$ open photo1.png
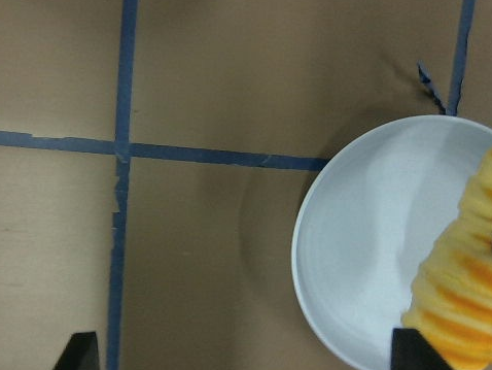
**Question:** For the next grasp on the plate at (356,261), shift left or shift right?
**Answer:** right

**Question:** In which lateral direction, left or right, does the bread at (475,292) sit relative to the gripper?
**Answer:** right

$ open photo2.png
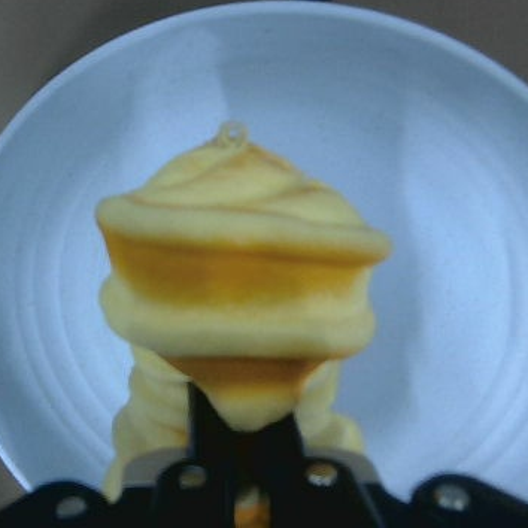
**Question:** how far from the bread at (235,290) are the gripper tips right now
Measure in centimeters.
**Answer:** 5.2 centimeters

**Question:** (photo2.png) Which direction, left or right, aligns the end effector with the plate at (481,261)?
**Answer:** right

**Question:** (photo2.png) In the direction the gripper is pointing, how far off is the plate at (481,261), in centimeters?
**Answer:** 5.5 centimeters

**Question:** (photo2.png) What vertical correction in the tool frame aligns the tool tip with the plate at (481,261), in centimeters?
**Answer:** up by 2.4 centimeters

